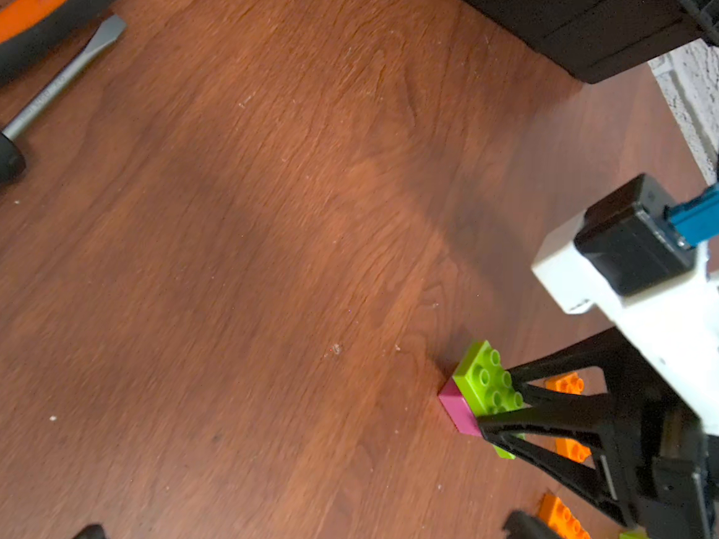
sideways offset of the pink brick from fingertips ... Right: 3.5 inches.
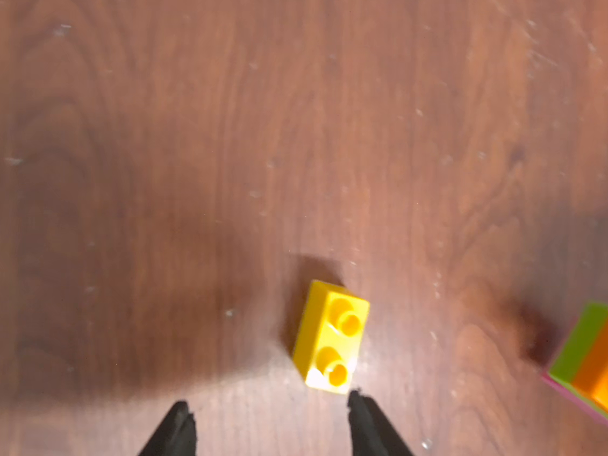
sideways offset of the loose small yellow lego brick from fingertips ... Right: 0.7 inches.
